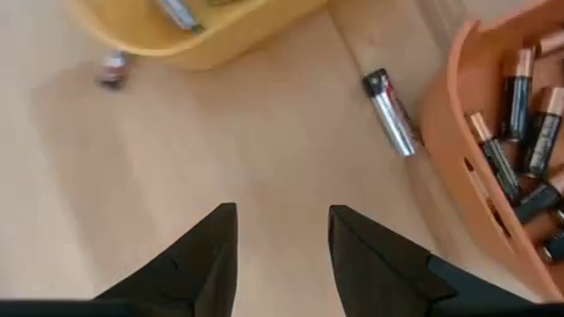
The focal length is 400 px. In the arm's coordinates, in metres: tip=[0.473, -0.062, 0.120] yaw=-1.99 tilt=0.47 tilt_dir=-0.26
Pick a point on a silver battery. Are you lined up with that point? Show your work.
Silver battery: at (378, 85)
Going straight down, the gripper lands at: (288, 211)
Offset right in the picture: about 0.051 m
Offset up in the picture: about 0.069 m
Picture right, in the arm's axes = (cos(yaw), sin(yaw)) = (cos(-1.99), sin(-1.99)) = (-0.407, -0.913)
Picture up, in the arm's axes = (-sin(yaw), cos(yaw)) = (0.913, -0.407)
Move = offset right * picture right + offset up * picture up = 0.051 * (-0.407, -0.913) + 0.069 * (0.913, -0.407) = (0.042, -0.075) m
Goal = tip + move = (0.473, -0.062) + (0.042, -0.075) = (0.515, -0.137) m
Distance to move = sqrt(0.042^2 + (-0.075)^2) = 0.086 m
Lined up (within 0.02 m)? 0.086 >= 0.02, so no
